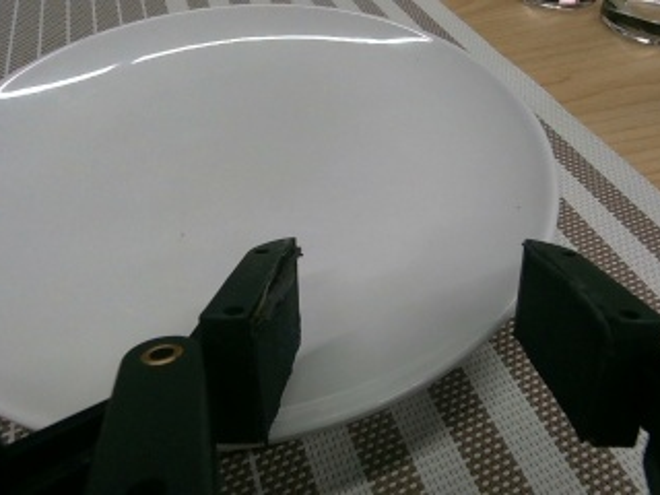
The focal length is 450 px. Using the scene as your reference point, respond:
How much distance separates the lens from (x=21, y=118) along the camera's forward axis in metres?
0.172

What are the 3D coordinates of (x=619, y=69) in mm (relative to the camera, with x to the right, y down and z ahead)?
(145, -89, 212)

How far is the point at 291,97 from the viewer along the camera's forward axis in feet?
0.623

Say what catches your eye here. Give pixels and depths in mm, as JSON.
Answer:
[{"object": "plate", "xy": [184, 186], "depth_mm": 158}]

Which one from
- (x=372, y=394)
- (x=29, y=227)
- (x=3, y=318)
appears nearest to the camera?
(x=372, y=394)

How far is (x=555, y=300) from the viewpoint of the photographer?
0.079 meters

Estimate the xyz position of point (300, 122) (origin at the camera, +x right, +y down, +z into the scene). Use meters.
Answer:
(-0.011, -0.050, 0.180)

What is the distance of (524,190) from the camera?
0.139 meters

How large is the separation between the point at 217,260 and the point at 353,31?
13.2cm

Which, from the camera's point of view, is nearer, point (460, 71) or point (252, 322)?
point (252, 322)

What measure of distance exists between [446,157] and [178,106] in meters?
0.110

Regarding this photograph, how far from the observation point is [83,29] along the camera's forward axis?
0.244 m

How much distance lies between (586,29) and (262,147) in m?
0.199

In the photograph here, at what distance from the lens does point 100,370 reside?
4.30 inches

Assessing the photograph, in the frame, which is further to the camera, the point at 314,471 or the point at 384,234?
the point at 384,234

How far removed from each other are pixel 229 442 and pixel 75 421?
22 mm

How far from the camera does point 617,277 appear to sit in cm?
13.3

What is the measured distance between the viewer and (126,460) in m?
0.049
